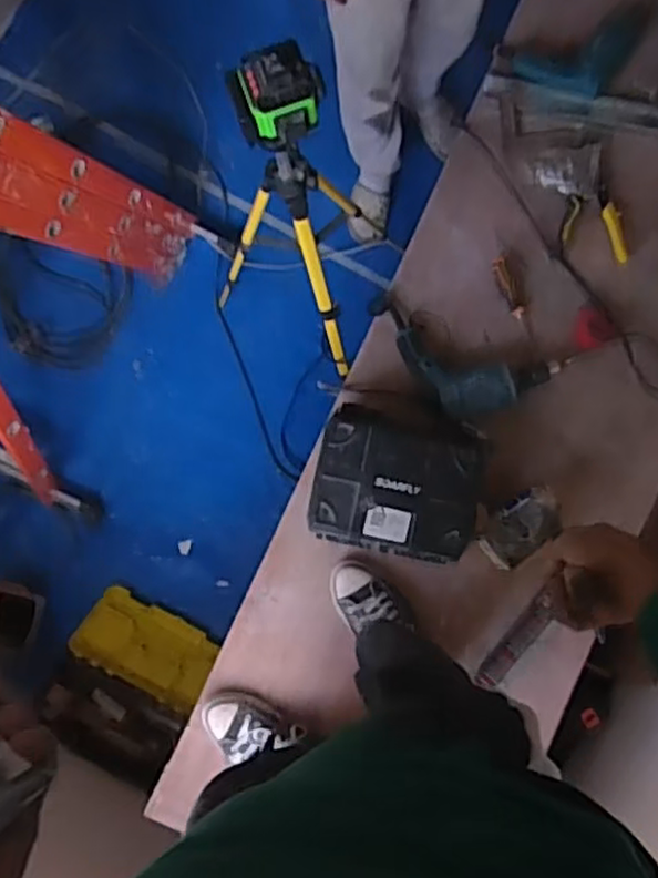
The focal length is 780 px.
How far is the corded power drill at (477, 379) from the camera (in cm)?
135.9
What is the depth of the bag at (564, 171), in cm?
143.7
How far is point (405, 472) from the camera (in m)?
1.28
